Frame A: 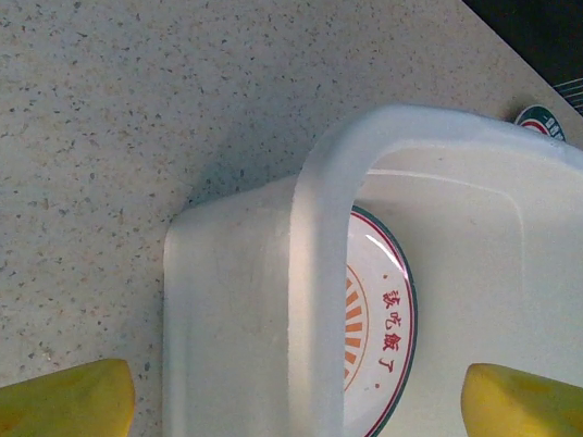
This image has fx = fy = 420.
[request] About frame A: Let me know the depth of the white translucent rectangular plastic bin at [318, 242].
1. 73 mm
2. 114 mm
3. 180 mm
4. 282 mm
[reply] 2
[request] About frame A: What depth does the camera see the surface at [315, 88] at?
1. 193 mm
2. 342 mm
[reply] 2
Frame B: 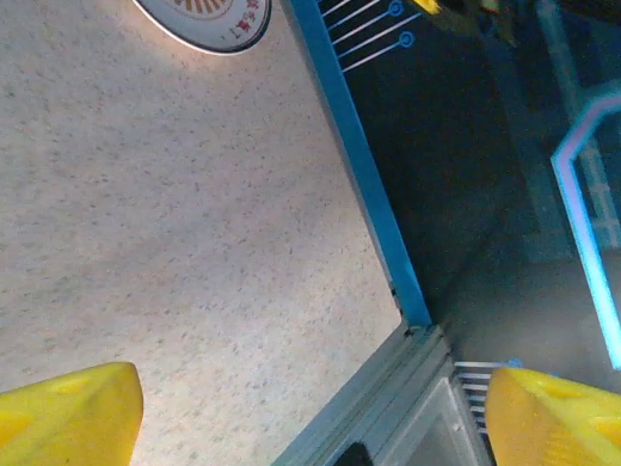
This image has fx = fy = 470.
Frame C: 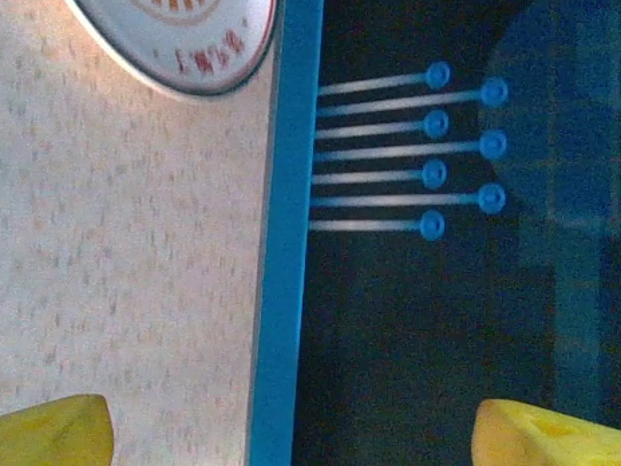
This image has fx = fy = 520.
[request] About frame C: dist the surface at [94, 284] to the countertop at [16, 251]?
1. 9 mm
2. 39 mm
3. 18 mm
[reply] 2
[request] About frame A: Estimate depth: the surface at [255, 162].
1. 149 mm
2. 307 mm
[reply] 2
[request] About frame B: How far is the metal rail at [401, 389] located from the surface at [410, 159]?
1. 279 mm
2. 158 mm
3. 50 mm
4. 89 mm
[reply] 1
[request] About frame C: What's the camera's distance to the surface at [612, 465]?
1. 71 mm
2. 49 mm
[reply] 1
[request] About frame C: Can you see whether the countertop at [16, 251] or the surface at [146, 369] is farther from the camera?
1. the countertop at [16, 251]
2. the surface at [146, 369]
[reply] 2
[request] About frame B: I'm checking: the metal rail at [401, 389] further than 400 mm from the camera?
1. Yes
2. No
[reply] 1
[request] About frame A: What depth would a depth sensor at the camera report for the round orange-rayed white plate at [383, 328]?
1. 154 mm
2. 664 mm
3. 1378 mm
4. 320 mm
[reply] 4
